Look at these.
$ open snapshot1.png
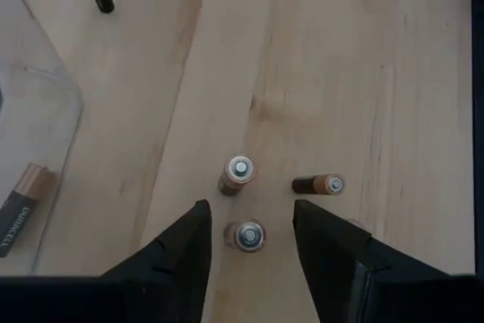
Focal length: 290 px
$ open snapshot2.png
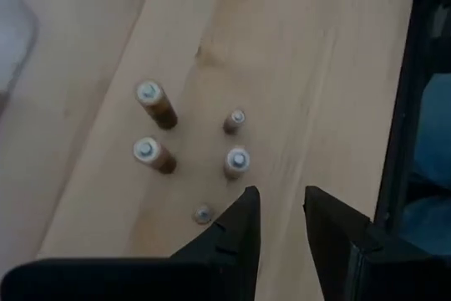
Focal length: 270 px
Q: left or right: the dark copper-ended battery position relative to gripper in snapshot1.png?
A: left
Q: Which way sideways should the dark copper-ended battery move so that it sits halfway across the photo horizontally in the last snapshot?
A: right
